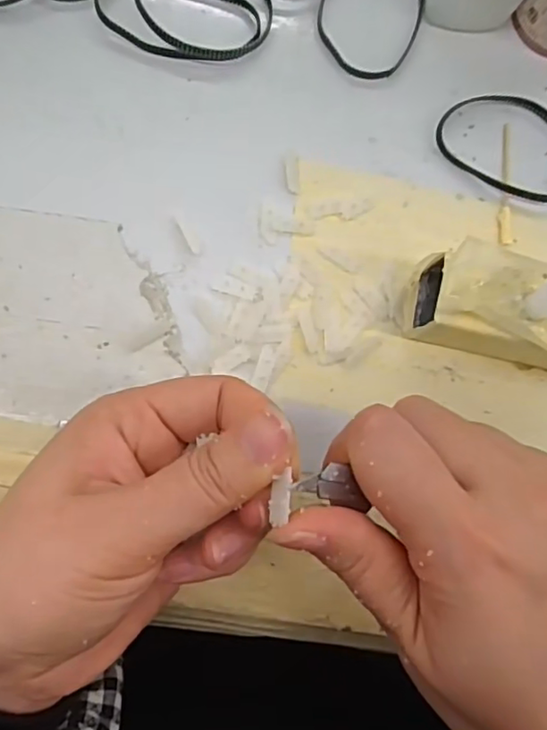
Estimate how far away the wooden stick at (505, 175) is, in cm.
27.3
